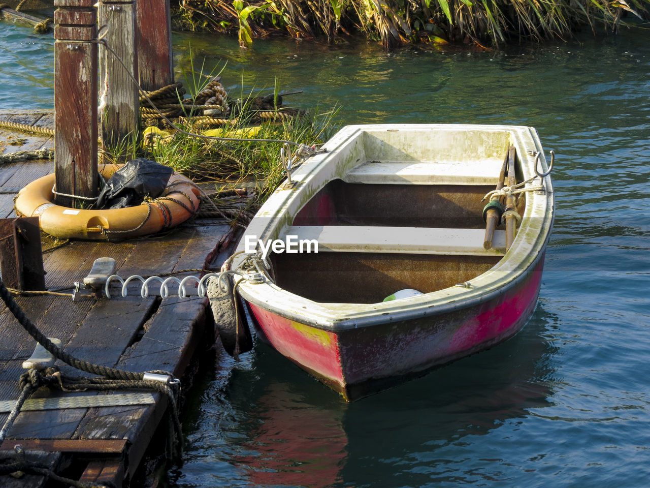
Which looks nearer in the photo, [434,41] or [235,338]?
[235,338]

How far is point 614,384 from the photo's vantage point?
3822mm

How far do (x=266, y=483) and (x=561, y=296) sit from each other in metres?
2.69

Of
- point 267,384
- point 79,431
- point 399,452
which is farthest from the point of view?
point 267,384

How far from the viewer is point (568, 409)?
362cm

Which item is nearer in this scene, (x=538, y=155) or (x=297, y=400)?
(x=297, y=400)

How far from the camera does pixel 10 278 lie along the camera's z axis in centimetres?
389

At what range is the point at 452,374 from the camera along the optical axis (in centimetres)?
388

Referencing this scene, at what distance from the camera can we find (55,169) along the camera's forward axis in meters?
4.79

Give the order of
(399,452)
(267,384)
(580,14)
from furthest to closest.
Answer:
(580,14)
(267,384)
(399,452)

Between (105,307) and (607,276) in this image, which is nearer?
(105,307)

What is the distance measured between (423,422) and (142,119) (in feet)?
15.0

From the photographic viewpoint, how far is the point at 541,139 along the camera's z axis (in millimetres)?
8000

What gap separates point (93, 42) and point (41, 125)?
312 centimetres

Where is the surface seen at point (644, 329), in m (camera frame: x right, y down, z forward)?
(1.99, 0.53, 4.30)

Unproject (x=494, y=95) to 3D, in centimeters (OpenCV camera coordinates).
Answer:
(235, -206, 961)

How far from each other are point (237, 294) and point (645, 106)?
7289mm

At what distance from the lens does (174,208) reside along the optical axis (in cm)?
469

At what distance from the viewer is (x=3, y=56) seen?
12570mm

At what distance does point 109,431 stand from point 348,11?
1091cm

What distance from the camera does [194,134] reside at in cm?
539

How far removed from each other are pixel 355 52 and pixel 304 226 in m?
8.38

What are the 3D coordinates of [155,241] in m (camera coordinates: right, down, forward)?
(-1.15, -0.02, 4.68)
